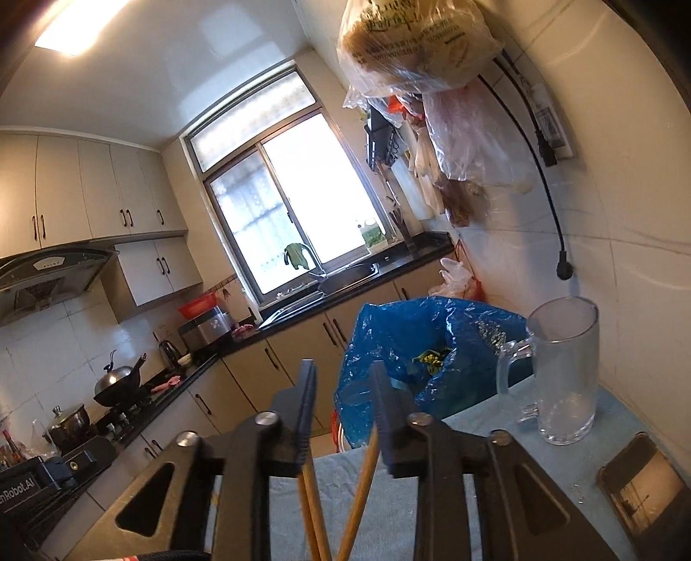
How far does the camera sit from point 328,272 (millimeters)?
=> 1867 mm.
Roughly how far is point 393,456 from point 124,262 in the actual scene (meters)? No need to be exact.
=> 1.76 m.
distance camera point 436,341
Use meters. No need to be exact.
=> 0.62 m.
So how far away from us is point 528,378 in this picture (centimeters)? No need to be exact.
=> 31 cm.
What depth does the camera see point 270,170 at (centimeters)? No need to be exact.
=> 176 cm.
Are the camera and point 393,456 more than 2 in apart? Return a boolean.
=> True
